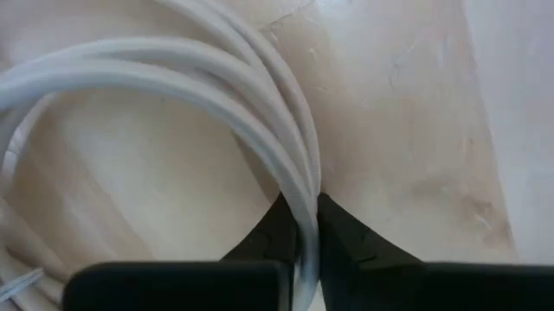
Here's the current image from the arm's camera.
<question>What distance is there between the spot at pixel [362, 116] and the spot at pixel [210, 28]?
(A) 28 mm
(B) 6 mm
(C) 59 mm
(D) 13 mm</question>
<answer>(C)</answer>
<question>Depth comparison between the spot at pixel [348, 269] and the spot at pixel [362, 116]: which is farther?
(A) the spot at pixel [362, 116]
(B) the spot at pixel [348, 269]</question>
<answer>(A)</answer>
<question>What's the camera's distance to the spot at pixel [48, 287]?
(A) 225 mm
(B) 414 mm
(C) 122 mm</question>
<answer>(C)</answer>
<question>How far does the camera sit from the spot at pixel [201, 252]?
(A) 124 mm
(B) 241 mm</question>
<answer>(A)</answer>
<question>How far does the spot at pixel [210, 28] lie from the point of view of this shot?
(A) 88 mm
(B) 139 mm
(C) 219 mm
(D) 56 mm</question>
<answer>(A)</answer>
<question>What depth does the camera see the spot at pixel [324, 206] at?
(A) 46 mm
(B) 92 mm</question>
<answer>(B)</answer>
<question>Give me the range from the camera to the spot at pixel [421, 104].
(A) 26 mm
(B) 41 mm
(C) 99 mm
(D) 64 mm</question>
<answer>(C)</answer>
